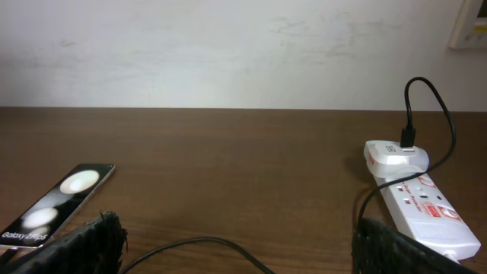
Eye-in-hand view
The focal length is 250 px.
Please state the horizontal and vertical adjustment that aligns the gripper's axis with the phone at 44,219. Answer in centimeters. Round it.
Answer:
Move 27 cm to the left and 17 cm down.
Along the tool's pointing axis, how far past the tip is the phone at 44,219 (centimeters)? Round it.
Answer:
18 cm in the pointing direction.
